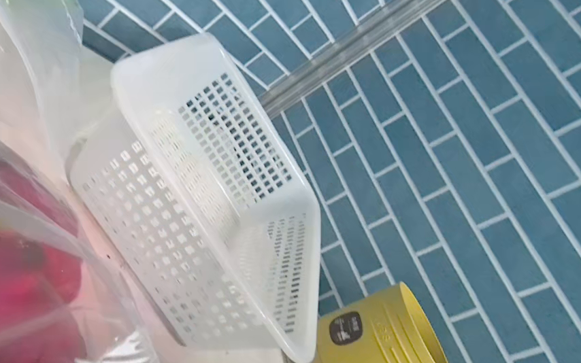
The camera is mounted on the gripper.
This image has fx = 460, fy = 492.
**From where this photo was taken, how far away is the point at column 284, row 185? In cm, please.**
64.6 cm

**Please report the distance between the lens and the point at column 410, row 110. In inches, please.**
29.9 in

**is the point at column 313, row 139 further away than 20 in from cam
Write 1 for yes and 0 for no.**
1

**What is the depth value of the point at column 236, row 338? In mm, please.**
371 mm

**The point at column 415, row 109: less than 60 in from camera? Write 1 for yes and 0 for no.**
1

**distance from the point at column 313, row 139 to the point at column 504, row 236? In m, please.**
0.291 m

